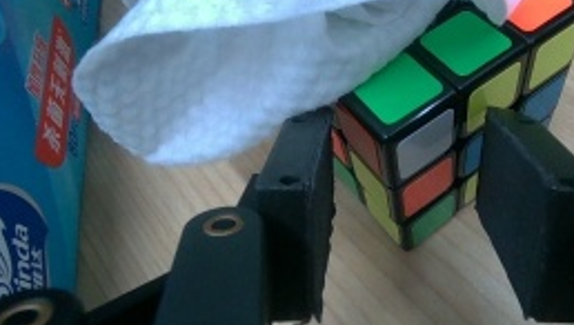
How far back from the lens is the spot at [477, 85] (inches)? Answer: ~3.3 in
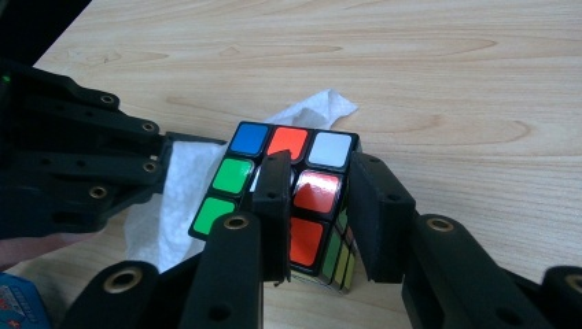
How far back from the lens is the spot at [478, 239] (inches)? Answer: ~5.3 in
